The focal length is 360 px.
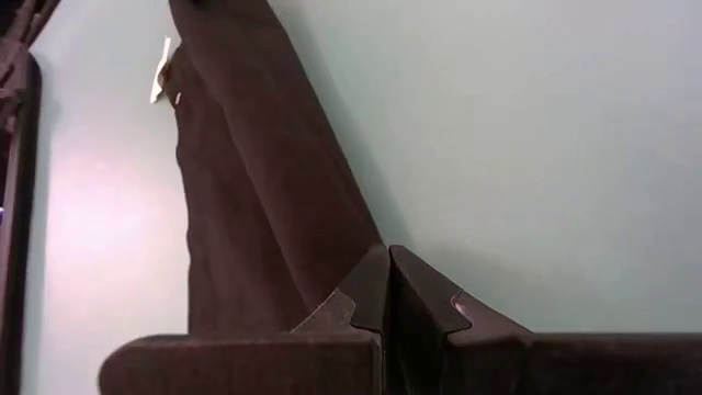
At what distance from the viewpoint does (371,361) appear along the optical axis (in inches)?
1.45

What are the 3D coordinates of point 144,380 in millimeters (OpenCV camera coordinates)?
(-22, 19, 37)

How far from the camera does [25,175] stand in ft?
1.265

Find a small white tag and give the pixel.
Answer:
(157, 85)

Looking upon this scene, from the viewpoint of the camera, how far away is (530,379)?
37 millimetres

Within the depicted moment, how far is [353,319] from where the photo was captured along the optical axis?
0.063m

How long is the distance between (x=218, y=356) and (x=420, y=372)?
5.0 centimetres

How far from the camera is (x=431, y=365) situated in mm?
65

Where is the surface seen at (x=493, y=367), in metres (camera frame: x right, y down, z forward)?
(0.017, 0.020, 0.042)

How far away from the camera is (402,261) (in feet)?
0.301

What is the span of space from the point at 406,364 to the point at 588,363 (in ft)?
0.174

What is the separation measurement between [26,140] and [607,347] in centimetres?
54.7

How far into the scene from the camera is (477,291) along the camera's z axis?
0.432 ft

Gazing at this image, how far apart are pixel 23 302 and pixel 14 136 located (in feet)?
0.634

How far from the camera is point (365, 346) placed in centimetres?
3.5
